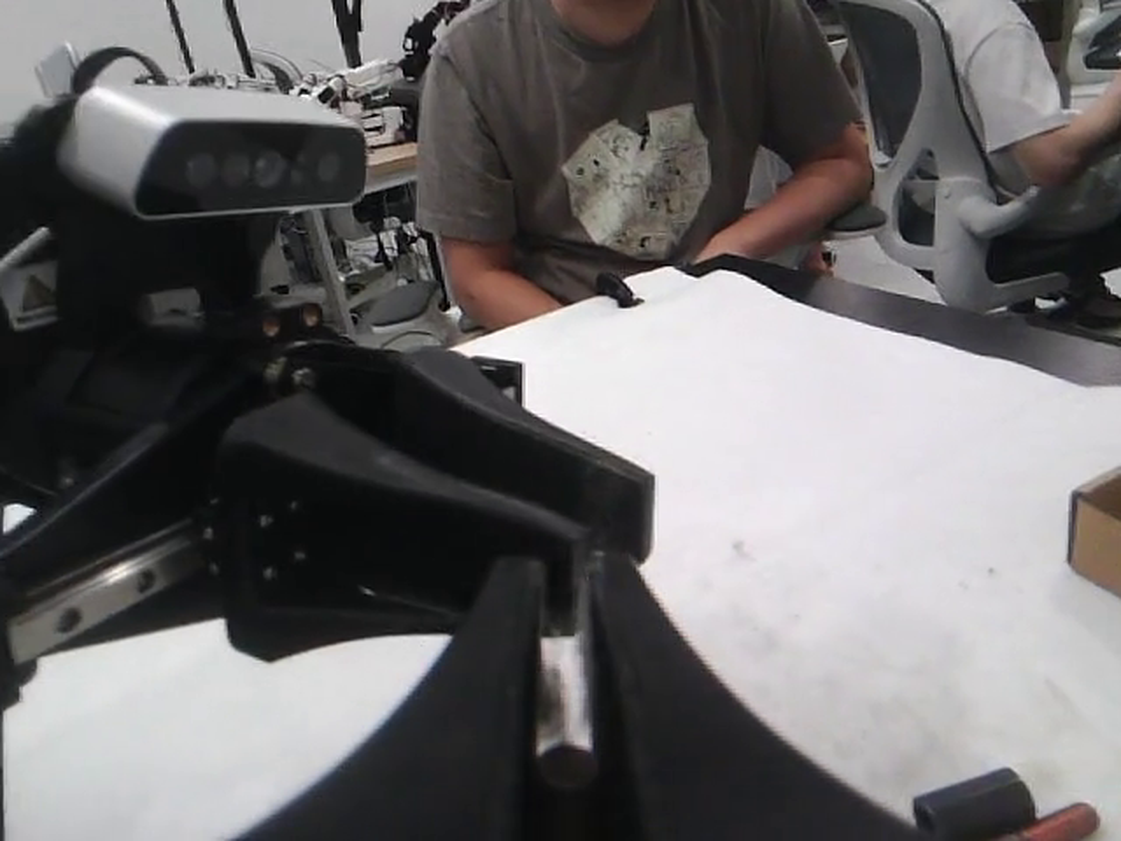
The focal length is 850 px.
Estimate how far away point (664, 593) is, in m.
0.423
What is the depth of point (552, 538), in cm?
16.1
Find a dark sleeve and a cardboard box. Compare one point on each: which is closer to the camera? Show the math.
Dark sleeve: at (811, 106), depth ≈ 109.9 cm
Cardboard box: at (1095, 503), depth ≈ 37.7 cm
Depths: 37.7 < 109.9
Answer: cardboard box
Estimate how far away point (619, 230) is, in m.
1.067
